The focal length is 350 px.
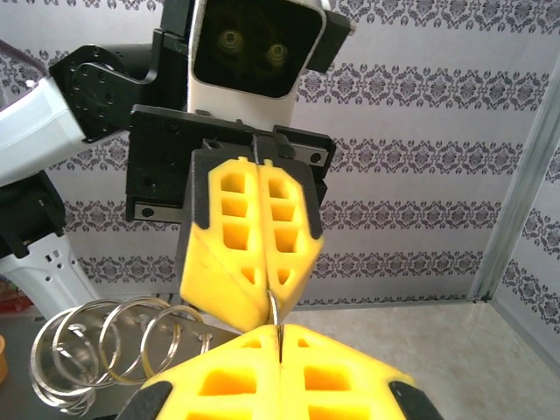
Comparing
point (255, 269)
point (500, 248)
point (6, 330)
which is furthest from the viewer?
point (500, 248)

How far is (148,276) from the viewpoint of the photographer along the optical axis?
0.764 metres

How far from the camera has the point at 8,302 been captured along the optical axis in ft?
2.342

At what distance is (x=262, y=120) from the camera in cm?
17.4

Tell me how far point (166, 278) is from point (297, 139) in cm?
67.5

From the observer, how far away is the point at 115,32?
55.0cm

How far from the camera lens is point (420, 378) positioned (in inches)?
24.47

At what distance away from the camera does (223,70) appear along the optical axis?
5.71 inches

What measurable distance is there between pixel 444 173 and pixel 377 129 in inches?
7.34

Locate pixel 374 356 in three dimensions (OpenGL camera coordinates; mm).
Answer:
(183, -276, -661)

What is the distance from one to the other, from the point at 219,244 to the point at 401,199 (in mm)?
691

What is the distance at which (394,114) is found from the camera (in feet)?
2.152

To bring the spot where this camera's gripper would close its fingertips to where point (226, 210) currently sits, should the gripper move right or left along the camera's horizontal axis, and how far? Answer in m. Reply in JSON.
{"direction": "left", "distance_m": 0.021}

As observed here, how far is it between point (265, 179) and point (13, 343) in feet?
2.477

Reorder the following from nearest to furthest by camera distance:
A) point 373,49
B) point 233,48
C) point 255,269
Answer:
point 255,269, point 233,48, point 373,49

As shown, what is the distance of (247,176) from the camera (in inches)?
5.37

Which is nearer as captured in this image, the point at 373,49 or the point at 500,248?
the point at 373,49

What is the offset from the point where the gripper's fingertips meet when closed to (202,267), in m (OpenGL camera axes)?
(-0.027, 0.017, -0.024)

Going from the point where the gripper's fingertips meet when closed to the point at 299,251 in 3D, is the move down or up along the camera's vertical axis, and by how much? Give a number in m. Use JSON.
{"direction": "up", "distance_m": 0.021}

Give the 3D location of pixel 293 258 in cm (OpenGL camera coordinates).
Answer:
(0.5, -1.6, -12.3)

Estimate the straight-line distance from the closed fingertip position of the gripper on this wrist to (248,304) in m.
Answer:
0.022

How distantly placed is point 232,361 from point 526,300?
90.1 centimetres

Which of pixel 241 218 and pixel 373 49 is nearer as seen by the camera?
pixel 241 218

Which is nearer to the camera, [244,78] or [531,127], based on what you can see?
[244,78]

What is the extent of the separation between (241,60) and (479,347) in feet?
2.523

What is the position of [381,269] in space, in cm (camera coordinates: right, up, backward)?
(24.4, -13.3, -82.7)

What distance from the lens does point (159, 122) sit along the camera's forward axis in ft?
0.479
